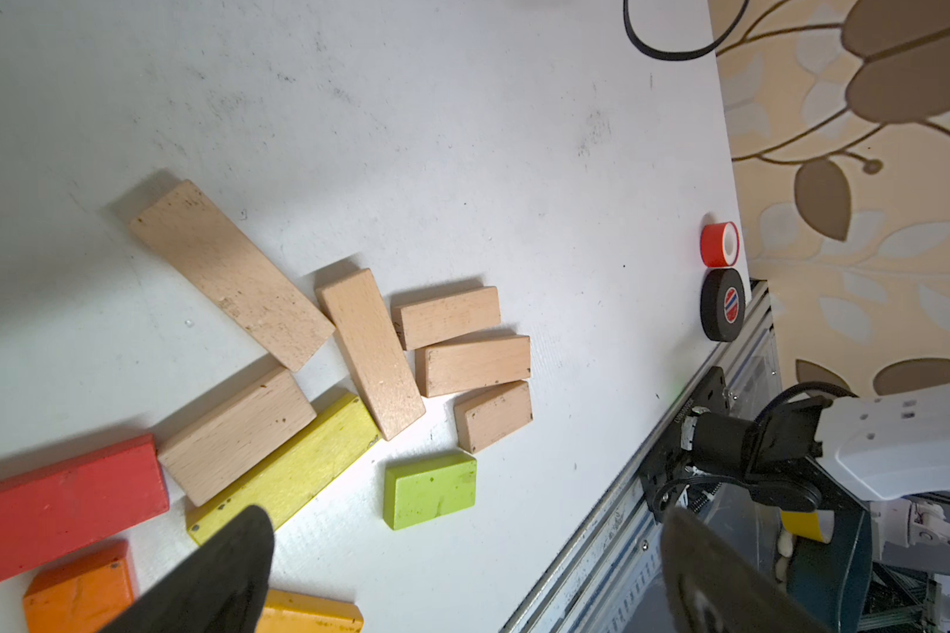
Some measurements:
The forward distance from the fingertips along the gripper's pointing direction to the yellow plank @ column 279, row 486 is 2.8 in.
Distance from the fingertips to the long orange block @ column 76, row 595: 6.5 in.
In the plane normal to the approach direction, the tool must move to align with the red block @ column 29, row 530 by 6.2 in left and 1.7 in down.
The lateral shift required before the jaws line up with the yellow plank @ column 279, row 486 is 3.6 in left.
